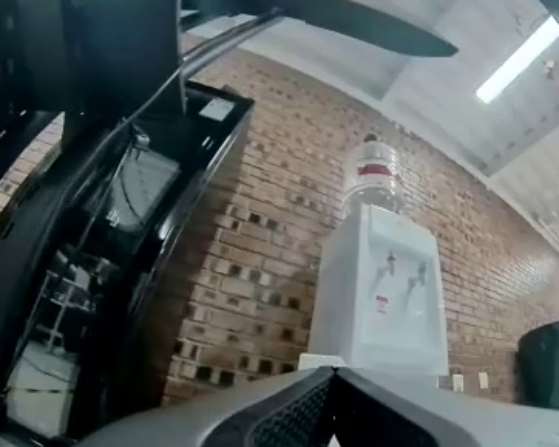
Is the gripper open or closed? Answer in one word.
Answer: Closed
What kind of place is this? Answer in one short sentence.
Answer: It is an indoor room with a brick wall and a white ceiling with a strip light.
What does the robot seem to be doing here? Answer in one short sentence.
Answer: It seems to be facing a white water dispenser, perhaps to get some water, though no action is clearly under way.
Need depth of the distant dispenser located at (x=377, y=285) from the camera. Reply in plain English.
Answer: The distant dispenser located at (x=377, y=285) sits about 52.0 centimetres away.
